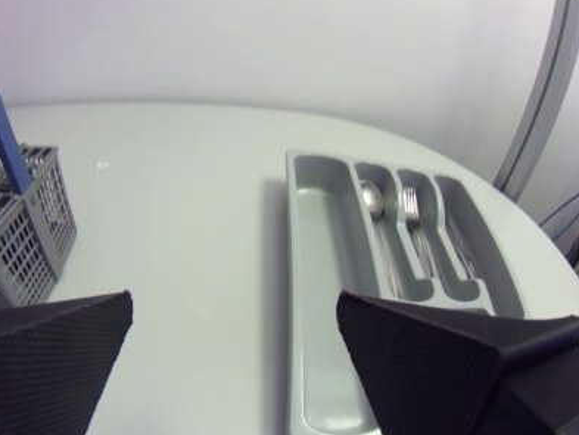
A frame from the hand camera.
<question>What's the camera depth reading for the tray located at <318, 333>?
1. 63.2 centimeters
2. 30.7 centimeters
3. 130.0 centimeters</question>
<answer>2.</answer>
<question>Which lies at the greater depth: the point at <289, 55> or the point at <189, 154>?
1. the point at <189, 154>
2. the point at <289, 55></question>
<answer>2.</answer>
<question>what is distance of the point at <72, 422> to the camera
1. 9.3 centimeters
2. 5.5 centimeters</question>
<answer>2.</answer>
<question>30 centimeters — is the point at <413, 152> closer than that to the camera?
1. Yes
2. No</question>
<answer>2.</answer>
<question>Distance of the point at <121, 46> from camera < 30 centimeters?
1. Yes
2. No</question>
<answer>2.</answer>
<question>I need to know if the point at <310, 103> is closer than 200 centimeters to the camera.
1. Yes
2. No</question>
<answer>1.</answer>
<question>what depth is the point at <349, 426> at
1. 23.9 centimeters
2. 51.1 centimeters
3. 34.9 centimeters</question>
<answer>1.</answer>
